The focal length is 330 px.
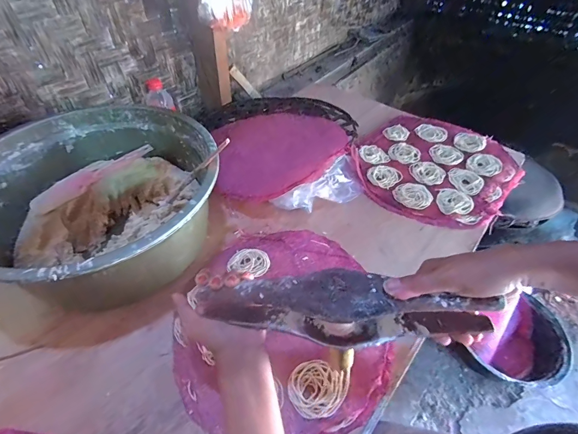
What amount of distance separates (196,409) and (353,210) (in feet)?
1.48

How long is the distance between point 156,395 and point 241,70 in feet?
3.22

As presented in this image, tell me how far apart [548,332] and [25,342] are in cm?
168.2

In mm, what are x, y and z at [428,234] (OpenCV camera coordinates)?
(272, 34, 651)

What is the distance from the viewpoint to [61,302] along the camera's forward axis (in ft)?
1.79

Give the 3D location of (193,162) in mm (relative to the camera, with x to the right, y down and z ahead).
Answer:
(-198, -112, 688)

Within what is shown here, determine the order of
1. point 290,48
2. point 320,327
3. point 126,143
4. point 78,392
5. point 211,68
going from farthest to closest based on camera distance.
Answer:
point 290,48 > point 211,68 > point 126,143 > point 78,392 > point 320,327

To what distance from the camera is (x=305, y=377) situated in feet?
1.54

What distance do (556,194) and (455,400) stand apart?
918 mm

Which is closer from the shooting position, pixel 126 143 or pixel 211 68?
pixel 126 143

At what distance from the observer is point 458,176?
0.76 meters

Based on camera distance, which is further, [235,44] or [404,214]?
[235,44]

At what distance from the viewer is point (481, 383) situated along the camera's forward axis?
4.410ft

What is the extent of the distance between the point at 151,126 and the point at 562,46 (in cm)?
190.6

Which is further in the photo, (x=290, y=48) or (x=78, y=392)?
(x=290, y=48)

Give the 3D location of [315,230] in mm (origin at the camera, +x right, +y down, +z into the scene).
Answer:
(54, 28, 676)

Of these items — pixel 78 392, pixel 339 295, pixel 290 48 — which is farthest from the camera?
pixel 290 48

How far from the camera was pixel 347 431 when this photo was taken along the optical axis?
436 mm

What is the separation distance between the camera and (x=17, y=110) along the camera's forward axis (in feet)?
2.27

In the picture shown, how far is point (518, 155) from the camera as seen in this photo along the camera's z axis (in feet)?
2.71

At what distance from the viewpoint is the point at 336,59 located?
1.51 meters

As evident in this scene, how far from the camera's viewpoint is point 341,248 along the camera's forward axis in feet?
2.08

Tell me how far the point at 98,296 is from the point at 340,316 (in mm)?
422
